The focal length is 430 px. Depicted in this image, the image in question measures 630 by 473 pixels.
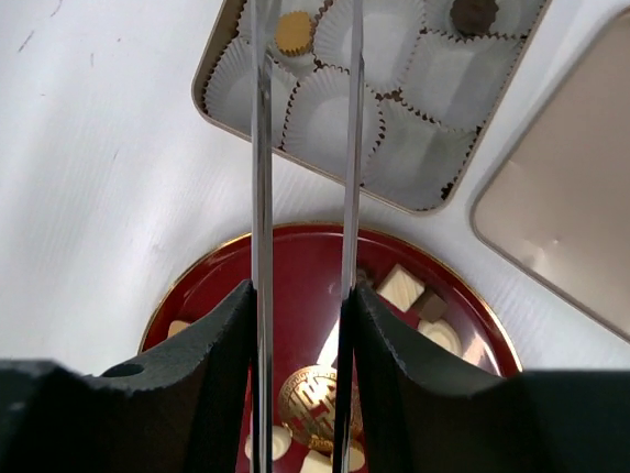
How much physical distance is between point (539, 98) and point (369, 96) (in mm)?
119

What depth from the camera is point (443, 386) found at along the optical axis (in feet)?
0.208

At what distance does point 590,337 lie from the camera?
30.5 cm

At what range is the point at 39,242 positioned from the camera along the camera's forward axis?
374 millimetres

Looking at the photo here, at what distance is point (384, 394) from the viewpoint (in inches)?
3.23

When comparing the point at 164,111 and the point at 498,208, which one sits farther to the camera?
the point at 164,111

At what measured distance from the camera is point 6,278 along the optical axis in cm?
38.2

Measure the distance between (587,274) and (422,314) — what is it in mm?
119

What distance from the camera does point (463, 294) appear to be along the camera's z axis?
11.92 inches

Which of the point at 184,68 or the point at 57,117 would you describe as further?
the point at 57,117

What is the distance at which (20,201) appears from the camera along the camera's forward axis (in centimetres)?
37.4

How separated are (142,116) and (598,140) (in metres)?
0.341

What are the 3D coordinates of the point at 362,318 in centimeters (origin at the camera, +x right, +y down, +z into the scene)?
(1.3, 2.2, 11.6)

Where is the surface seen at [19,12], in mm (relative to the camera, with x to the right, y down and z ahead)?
(-251, -190, 360)

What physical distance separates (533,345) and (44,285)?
0.406 metres

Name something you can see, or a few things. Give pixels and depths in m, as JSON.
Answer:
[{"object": "tan chocolate", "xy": [293, 28], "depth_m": 0.305}]

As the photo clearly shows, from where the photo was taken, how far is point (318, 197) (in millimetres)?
330

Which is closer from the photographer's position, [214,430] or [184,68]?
[214,430]
